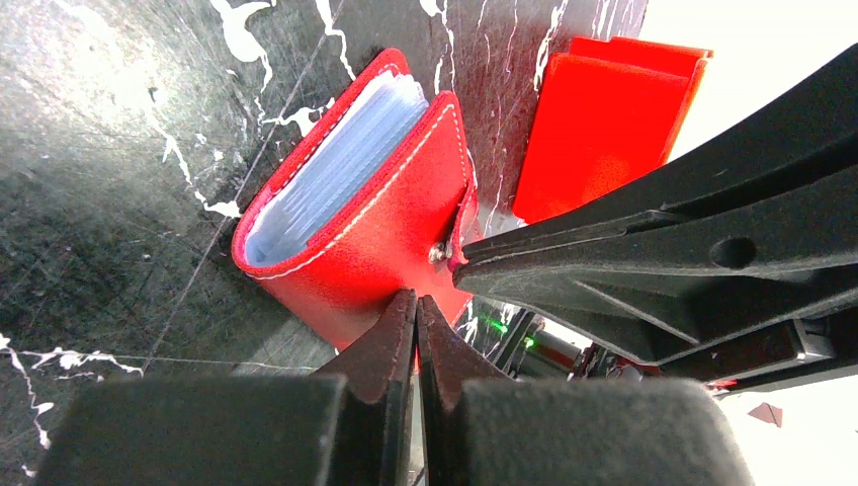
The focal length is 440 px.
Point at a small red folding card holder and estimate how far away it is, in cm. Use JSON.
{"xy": [335, 284], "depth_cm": 11.3}
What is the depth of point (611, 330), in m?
0.157
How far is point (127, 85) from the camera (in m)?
0.078
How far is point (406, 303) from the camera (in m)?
0.127
